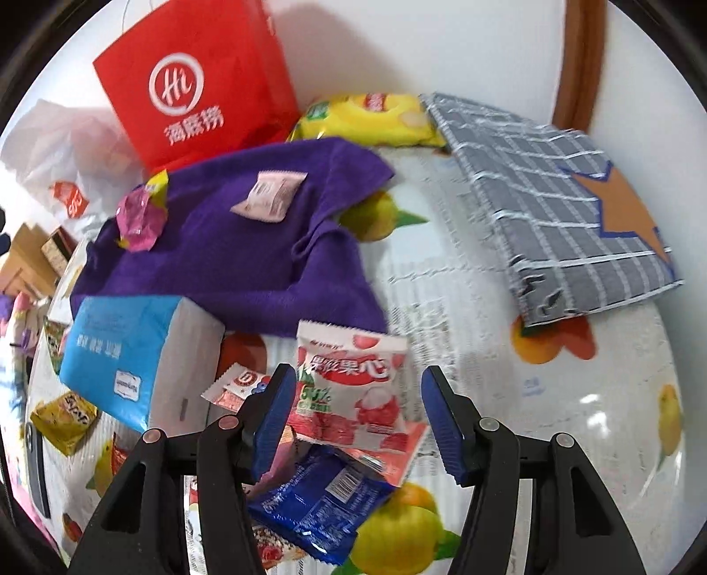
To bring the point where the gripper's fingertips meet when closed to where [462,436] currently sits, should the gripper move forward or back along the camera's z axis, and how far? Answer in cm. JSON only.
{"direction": "back", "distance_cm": 6.3}

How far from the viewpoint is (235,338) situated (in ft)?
0.596

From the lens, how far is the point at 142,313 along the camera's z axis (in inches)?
5.09

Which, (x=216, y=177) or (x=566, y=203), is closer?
(x=566, y=203)

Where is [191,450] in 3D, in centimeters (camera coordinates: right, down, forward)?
(-5.2, 4.6, 6.4)

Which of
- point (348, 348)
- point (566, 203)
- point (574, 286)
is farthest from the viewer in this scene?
point (566, 203)

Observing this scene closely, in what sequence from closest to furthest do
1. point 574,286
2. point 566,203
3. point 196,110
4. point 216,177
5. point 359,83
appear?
point 574,286, point 566,203, point 196,110, point 216,177, point 359,83

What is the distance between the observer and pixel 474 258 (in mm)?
193

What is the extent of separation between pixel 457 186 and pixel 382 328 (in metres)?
0.171

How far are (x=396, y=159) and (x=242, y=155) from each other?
0.178 meters

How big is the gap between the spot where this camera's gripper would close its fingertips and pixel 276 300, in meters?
0.065

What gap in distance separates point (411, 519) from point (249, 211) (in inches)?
10.43

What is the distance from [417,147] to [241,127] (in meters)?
0.211

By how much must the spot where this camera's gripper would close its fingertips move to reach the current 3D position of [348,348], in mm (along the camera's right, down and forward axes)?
(-5, -16, -11)

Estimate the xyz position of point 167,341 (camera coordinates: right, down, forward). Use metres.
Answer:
(-0.106, 0.022, 0.123)

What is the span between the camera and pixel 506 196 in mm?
178

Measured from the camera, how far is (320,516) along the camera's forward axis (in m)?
0.092

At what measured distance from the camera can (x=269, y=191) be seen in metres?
0.233

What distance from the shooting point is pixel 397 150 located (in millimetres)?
285

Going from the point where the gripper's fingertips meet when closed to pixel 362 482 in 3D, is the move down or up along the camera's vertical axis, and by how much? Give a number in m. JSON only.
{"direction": "down", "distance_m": 0.058}

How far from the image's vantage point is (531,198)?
19.1 cm

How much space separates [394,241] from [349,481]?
0.170 metres

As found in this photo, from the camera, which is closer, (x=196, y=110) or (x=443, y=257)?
(x=443, y=257)

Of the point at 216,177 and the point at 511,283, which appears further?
the point at 216,177

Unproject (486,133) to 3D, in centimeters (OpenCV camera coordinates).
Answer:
(15.0, -19.6, 25.0)

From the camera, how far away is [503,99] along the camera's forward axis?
1.025ft

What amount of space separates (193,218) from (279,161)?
119mm
